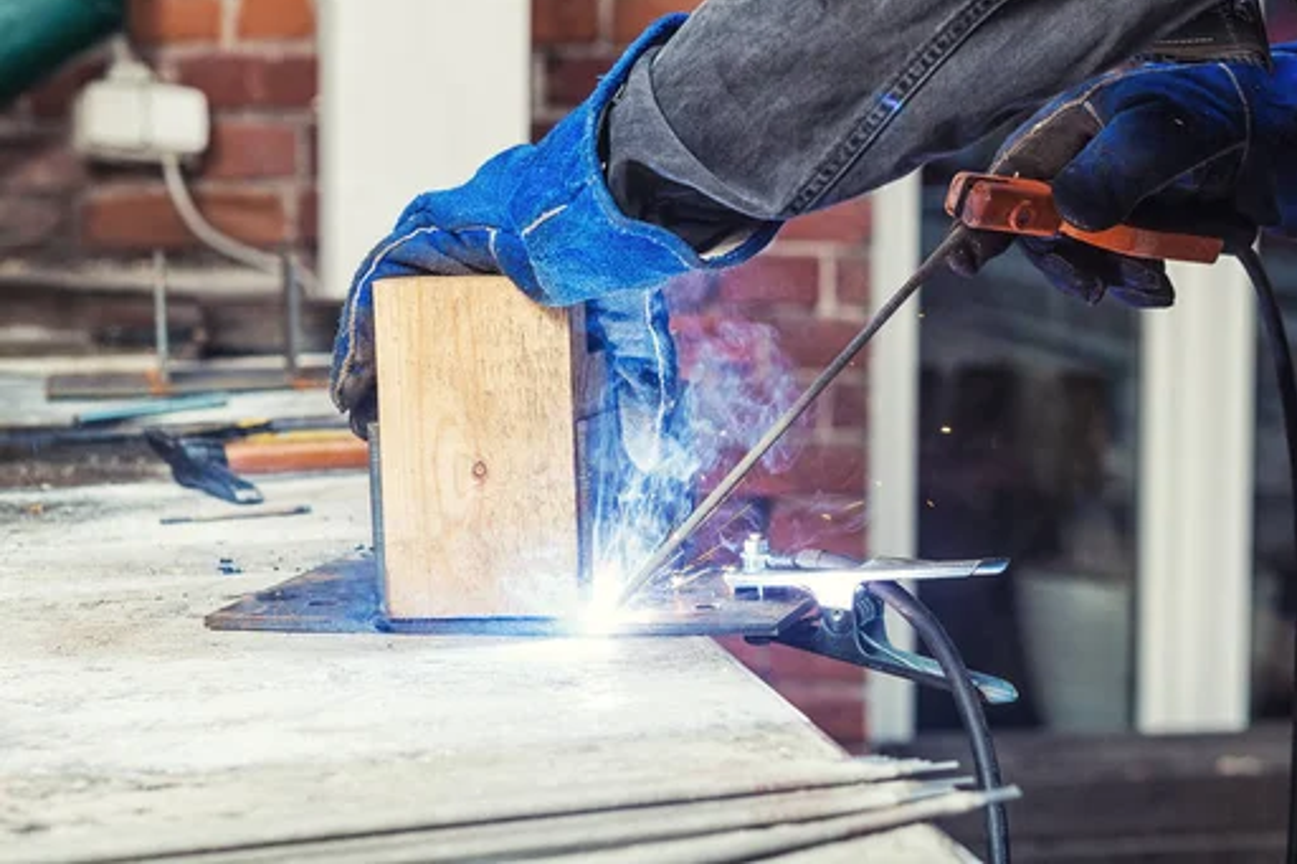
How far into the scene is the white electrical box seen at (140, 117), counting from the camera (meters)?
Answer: 2.699 meters.
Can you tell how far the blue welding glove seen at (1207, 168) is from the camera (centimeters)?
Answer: 191.3 centimeters.
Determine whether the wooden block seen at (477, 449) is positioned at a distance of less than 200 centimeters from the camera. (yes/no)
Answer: Yes.
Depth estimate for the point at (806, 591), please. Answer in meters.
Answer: 1.720 meters.
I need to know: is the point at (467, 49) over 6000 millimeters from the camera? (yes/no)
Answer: No.
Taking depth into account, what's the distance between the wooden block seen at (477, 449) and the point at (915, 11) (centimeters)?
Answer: 40.4 centimeters.
